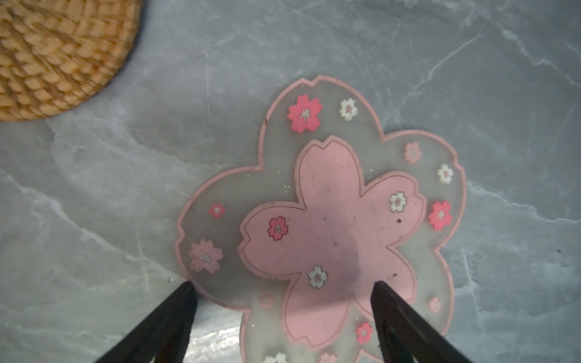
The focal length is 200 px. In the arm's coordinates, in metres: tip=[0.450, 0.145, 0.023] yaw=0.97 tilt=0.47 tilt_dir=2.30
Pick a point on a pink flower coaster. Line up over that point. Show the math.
Pink flower coaster: pixel (343, 210)
Where the gripper would land: (279, 281)
Gap right in the image ≈ 0.034 m
Gap up in the image ≈ 0.033 m
Image right, in the arm's axes = (cos(yaw), sin(yaw)) = (cos(0.97), sin(0.97)) = (0.565, 0.825)
Image up, in the arm's axes = (-sin(yaw), cos(yaw)) = (-0.825, 0.565)
Move = gap right * image right + gap up * image up = 0.034 * (0.565, 0.825) + 0.033 * (-0.825, 0.565) = (-0.008, 0.047) m
Goal = tip + move = (0.450, 0.145) + (-0.008, 0.047) = (0.442, 0.192) m
Length of the move = sqrt((-0.008)^2 + 0.047^2) = 0.048 m
Lined up before moving (within 0.02 m)? 0.048 >= 0.02, so no
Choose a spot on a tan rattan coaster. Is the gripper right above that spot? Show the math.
Tan rattan coaster: pixel (65, 40)
Where the gripper would land: (279, 281)
Gap right in the image ≈ -0.089 m
Gap up in the image ≈ 0.103 m
Image right, in the arm's axes = (cos(yaw), sin(yaw)) = (cos(0.97), sin(0.97)) = (0.565, 0.825)
Image up, in the arm's axes = (-sin(yaw), cos(yaw)) = (-0.825, 0.565)
Move = gap right * image right + gap up * image up = -0.089 * (0.565, 0.825) + 0.103 * (-0.825, 0.565) = (-0.135, -0.015) m
Goal = tip + move = (0.450, 0.145) + (-0.135, -0.015) = (0.315, 0.130) m
Length of the move = sqrt((-0.135)^2 + (-0.015)^2) = 0.136 m
Lined up (within 0.02 m)? 0.136 >= 0.02, so no
